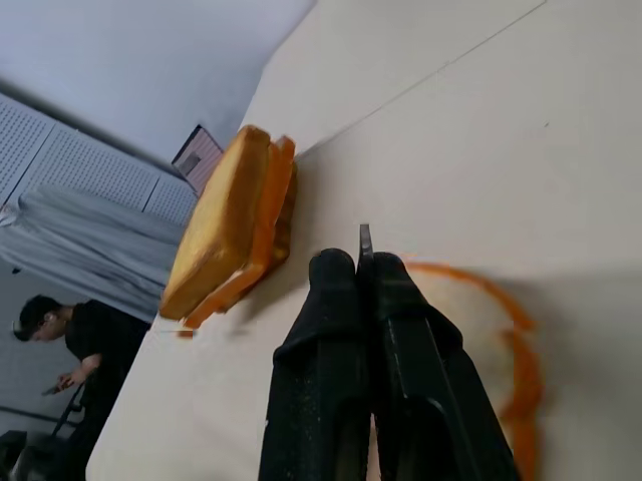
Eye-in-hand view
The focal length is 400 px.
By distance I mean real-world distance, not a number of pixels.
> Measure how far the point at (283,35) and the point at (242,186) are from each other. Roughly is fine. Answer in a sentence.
The 3D distance between the point at (283,35) and the point at (242,186) comes to 57 centimeters.
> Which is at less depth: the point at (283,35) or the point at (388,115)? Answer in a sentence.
Measured from the camera, the closer of the point at (283,35) and the point at (388,115) is the point at (388,115).
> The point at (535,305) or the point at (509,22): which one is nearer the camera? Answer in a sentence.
In the comparison between the point at (535,305) and the point at (509,22), the closer to the camera is the point at (535,305).
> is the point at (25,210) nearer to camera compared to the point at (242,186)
No
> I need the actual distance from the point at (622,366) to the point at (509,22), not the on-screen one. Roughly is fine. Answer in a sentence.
The direct distance between the point at (622,366) and the point at (509,22) works out to 17 centimeters.
